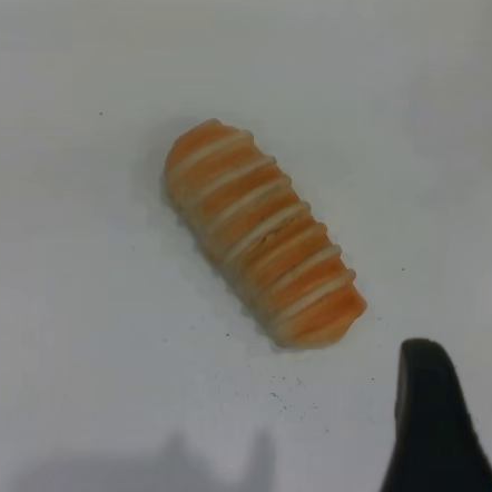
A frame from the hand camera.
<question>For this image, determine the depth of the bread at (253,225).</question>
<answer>~30.5 cm</answer>
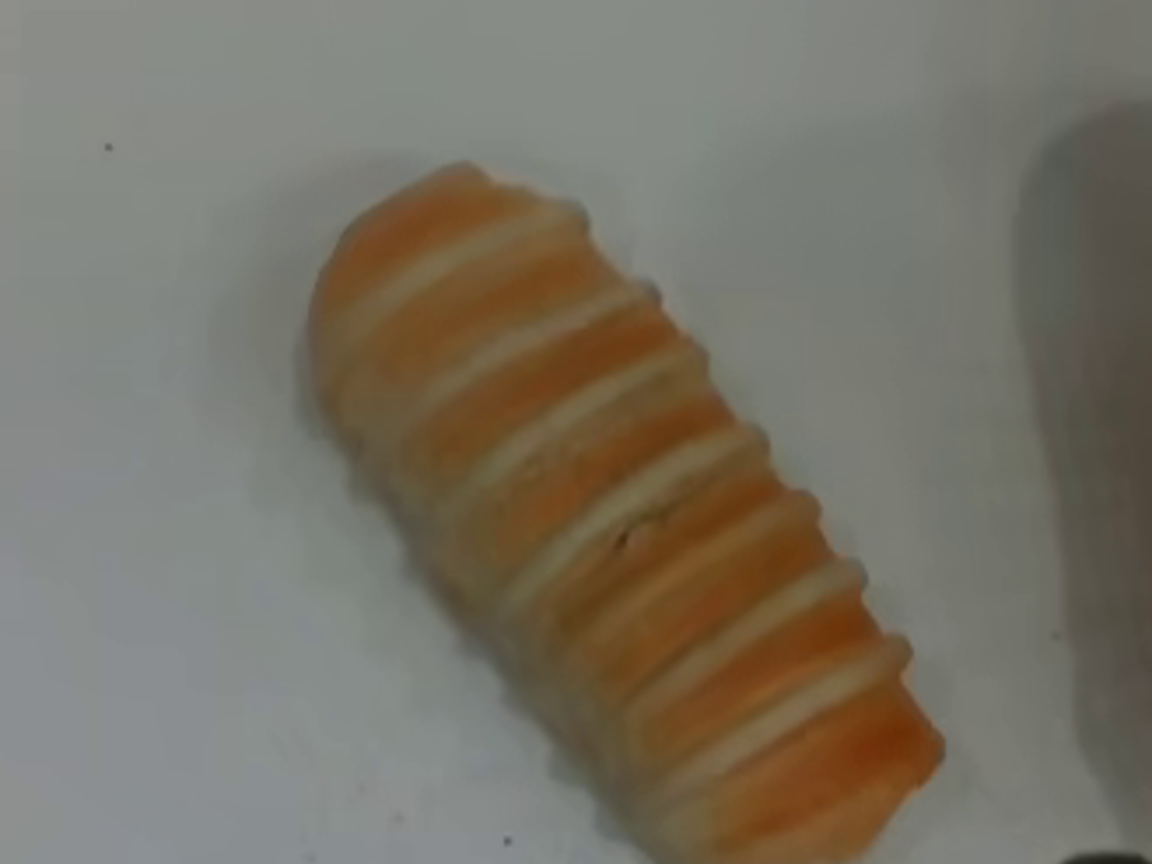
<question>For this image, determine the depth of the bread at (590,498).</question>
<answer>~30.5 cm</answer>
